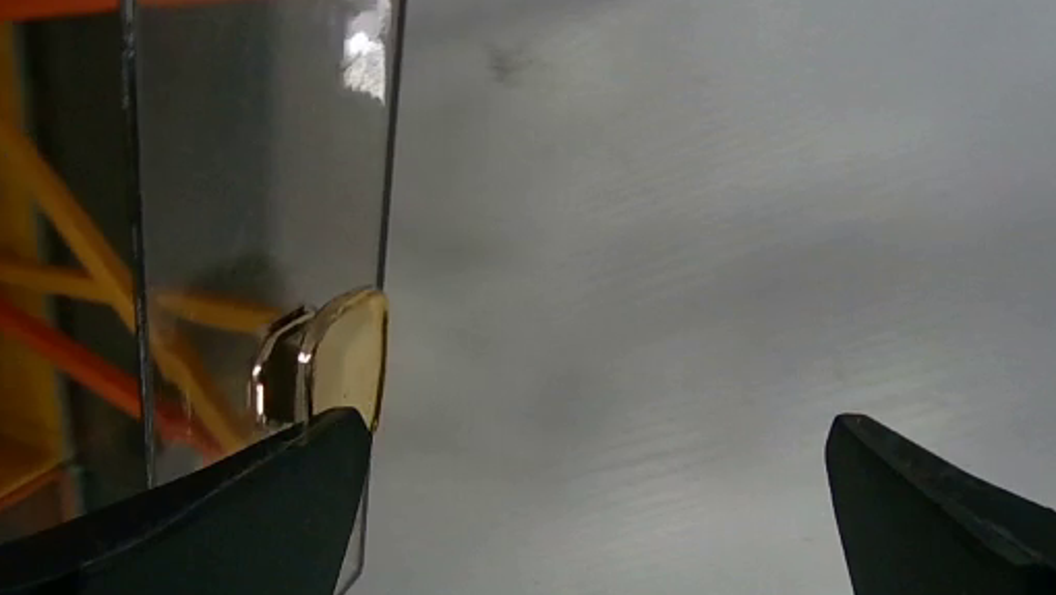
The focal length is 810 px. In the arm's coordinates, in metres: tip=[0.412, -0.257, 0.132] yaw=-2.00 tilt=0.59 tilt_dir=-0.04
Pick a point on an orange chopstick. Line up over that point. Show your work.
Orange chopstick: pixel (83, 1)
Going straight down, the gripper lands at: (695, 279)
Error right in the picture ≈ -0.120 m
Error up in the picture ≈ 0.076 m
Picture right, in the arm's axes = (cos(yaw), sin(yaw)) = (cos(-2.00), sin(-2.00)) = (-0.416, -0.909)
Picture up, in the arm's axes = (-sin(yaw), cos(yaw)) = (0.909, -0.416)
Move = error right * picture right + error up * picture up = -0.120 * (-0.416, -0.909) + 0.076 * (0.909, -0.416) = (0.119, 0.077) m
New position = tip + move = (0.412, -0.257) + (0.119, 0.077) = (0.531, -0.180) m
Distance to move = sqrt(0.119^2 + 0.077^2) = 0.142 m
Lined up already (within 0.02 m)? 0.142 >= 0.02, so no
